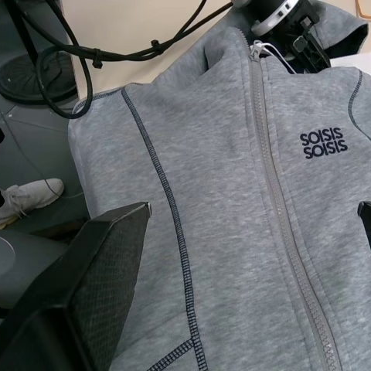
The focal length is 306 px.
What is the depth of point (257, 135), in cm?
28.7
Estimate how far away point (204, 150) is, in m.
0.278
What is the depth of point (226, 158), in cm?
27.4
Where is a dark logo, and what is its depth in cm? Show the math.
Location: (324, 144)
Edges: (303, 146), (342, 138)
Span in the image = √((342 − 303)² + (146 − 138)²) = 40 px
Real span ≈ 4.0 cm
Distance from the camera = focal length × real span ÷ span in the image = 306 × 4.0 ÷ 40 = 30.6 cm
